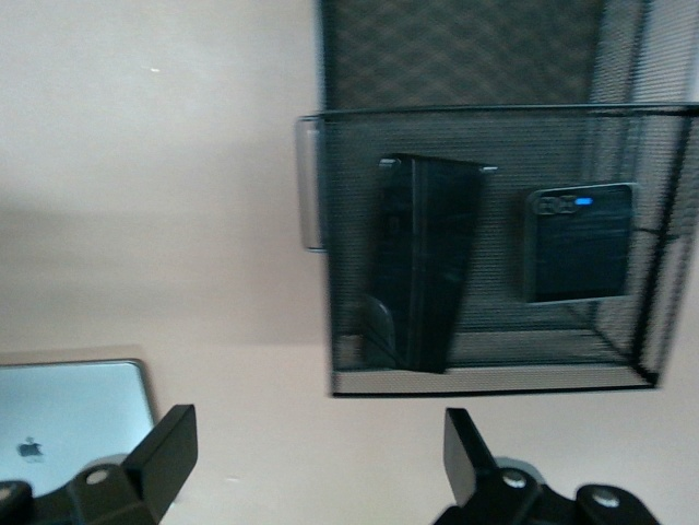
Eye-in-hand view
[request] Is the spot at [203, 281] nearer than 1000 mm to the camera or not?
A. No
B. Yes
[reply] B. Yes
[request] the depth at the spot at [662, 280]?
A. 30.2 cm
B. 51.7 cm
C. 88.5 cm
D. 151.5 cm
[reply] A. 30.2 cm
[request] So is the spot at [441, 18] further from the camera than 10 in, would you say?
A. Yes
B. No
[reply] A. Yes
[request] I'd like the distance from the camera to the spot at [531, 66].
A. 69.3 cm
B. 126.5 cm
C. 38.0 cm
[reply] C. 38.0 cm
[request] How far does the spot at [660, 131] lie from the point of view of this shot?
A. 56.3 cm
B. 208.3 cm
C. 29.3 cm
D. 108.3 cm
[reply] C. 29.3 cm
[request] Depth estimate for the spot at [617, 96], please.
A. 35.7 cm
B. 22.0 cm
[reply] A. 35.7 cm
